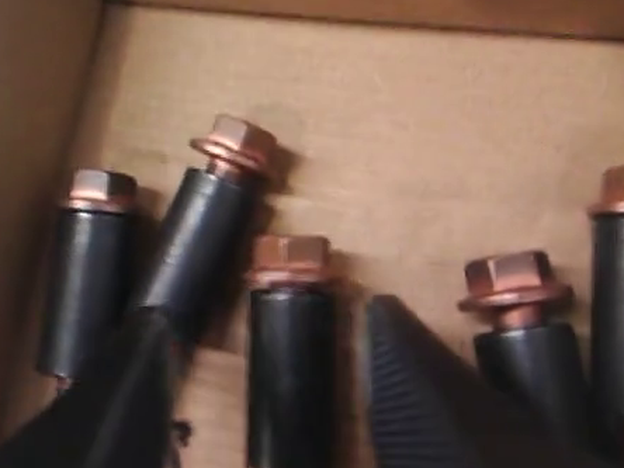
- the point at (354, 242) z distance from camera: 157 mm
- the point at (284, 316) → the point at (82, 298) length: 46 mm
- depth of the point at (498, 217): 153 mm
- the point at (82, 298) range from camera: 150 mm
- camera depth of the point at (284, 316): 142 mm
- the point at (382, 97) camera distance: 162 mm
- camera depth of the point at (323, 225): 159 mm
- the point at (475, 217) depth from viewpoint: 153 mm
